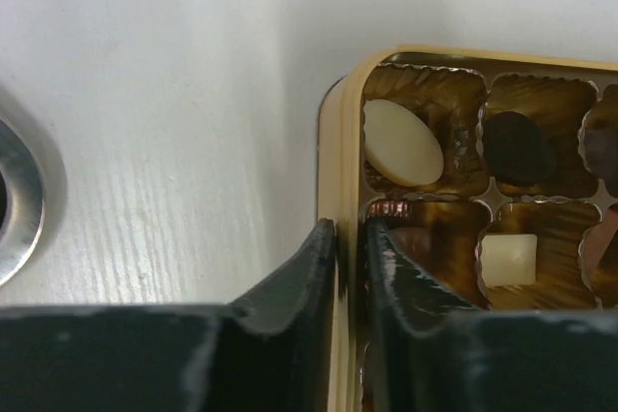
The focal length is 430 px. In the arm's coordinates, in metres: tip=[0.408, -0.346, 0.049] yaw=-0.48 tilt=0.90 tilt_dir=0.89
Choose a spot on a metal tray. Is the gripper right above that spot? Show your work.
Metal tray: at (11, 192)
Spot straight below the gripper: (330, 216)
Gap right in the image ≈ -0.112 m
Gap up in the image ≈ 0.012 m
Image right, in the arm's axes = (cos(yaw), sin(yaw)) = (cos(-0.48), sin(-0.48)) = (0.887, -0.462)
Image up, in the arm's axes = (-sin(yaw), cos(yaw)) = (0.462, 0.887)
Move = gap right × image right + gap up × image up = -0.112 × (0.887, -0.462) + 0.012 × (0.462, 0.887) = (-0.094, 0.062) m
Goal = tip + move = (0.408, -0.346) + (-0.094, 0.062) = (0.314, -0.284) m
Distance to move = √((-0.094)² + 0.062²) = 0.113 m
Lined up (within 0.02 m)? 0.113 ≥ 0.02, so no
